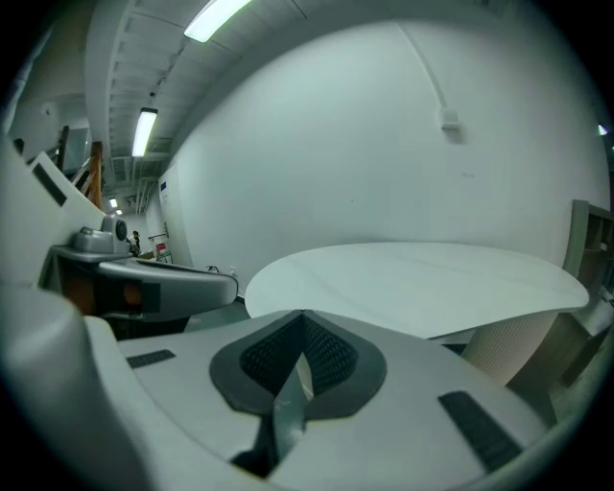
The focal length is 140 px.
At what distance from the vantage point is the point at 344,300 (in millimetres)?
307

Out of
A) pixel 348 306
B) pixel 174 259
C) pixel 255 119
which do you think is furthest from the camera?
pixel 174 259

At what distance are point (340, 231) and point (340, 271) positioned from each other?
379 millimetres

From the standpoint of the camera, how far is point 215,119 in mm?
1030

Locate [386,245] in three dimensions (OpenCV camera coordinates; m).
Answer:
(0.382, 0.015, 0.636)

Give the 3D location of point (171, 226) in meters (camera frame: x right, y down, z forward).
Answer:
(-2.612, -0.292, 2.200)

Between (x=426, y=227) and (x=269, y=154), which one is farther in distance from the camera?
(x=269, y=154)

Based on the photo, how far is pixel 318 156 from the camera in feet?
2.383

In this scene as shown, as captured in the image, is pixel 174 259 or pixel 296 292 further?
pixel 174 259

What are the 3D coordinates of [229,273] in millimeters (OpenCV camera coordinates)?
(-849, 357, 1485)

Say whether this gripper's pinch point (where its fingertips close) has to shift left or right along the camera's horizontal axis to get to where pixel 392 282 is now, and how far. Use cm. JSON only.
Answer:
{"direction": "right", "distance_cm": 23.7}

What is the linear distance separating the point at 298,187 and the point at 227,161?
769mm

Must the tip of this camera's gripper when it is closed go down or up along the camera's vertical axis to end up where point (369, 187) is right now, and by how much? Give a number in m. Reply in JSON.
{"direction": "up", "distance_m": 0.319}

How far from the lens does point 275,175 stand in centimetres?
88.4

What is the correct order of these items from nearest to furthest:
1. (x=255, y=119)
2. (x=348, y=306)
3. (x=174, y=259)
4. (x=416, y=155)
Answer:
(x=348, y=306), (x=416, y=155), (x=255, y=119), (x=174, y=259)

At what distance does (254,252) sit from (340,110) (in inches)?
45.14

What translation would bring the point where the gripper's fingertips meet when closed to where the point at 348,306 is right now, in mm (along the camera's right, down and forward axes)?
(98, 84, 179)

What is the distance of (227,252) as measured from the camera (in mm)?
1386

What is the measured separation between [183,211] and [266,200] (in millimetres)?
1782

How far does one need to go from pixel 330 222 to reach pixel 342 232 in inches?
3.43

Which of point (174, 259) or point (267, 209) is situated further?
point (174, 259)

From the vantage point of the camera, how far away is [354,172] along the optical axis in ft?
2.177

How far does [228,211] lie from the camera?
1.207 metres

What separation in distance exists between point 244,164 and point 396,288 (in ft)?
3.950

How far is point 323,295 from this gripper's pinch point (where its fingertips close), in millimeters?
248

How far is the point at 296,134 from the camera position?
2.432 feet

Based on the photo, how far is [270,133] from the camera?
819 millimetres
